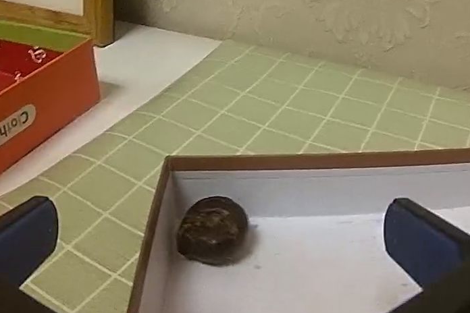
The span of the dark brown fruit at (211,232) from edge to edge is 1.4 inches.
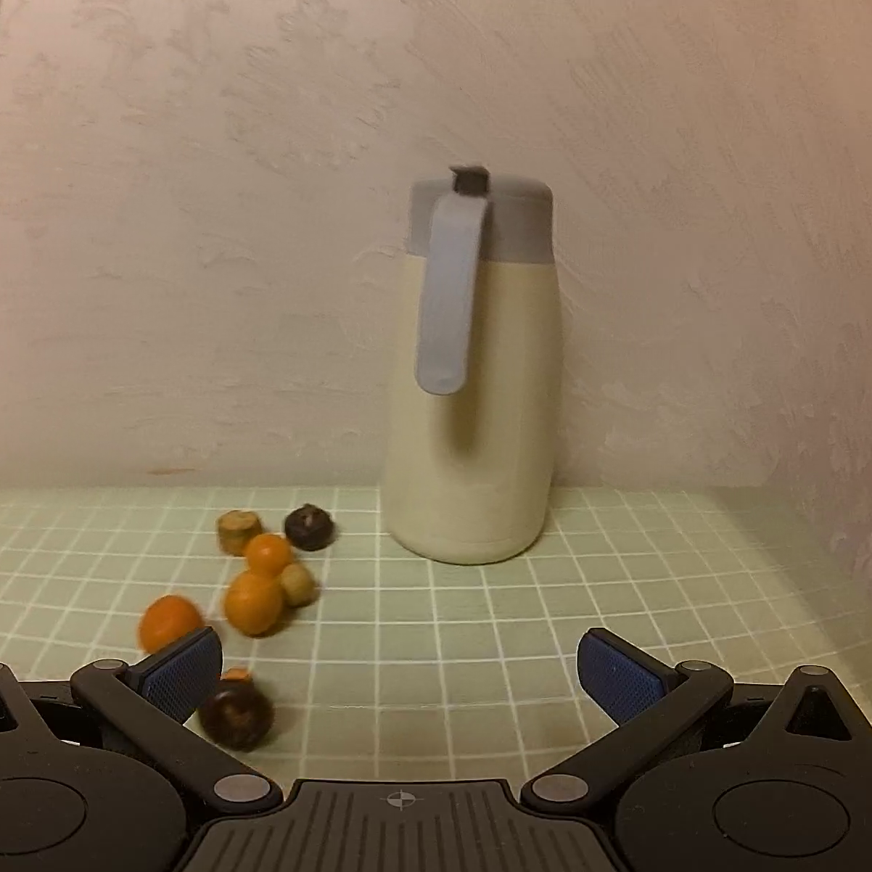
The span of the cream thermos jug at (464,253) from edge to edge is 4.3 inches.
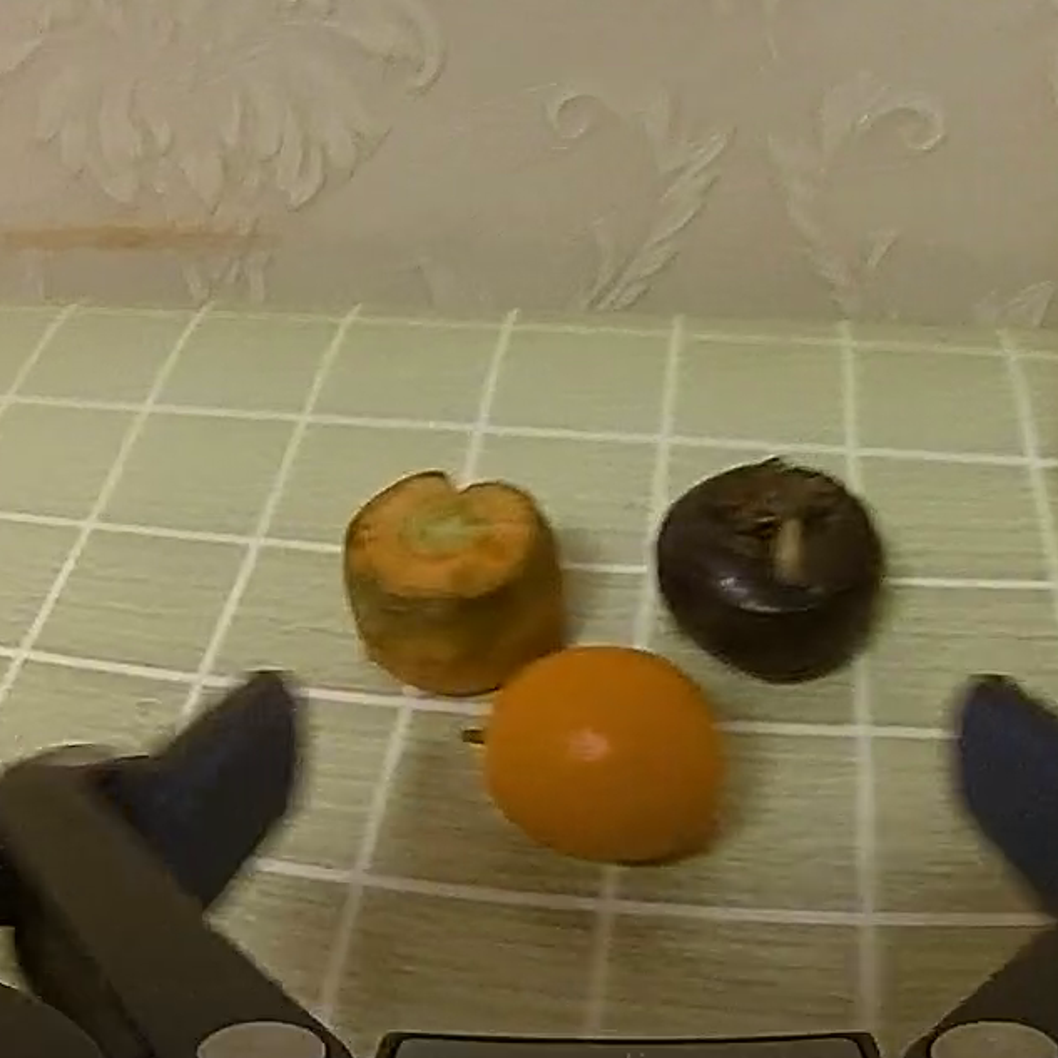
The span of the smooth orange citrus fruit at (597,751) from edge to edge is 1.3 inches.
